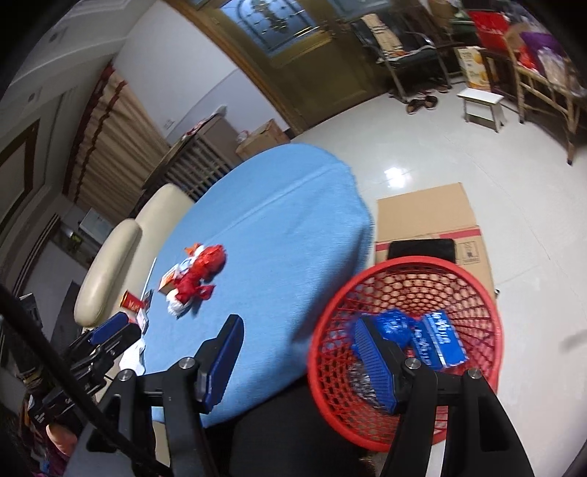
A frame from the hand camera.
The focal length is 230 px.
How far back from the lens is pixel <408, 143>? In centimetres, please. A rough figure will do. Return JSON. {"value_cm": 125}
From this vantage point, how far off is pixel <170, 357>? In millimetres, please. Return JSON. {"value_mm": 387}
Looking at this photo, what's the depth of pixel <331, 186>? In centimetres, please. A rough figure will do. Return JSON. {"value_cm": 37}
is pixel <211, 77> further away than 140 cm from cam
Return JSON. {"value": true}
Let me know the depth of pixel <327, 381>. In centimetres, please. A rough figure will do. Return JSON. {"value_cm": 27}
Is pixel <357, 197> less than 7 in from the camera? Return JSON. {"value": false}
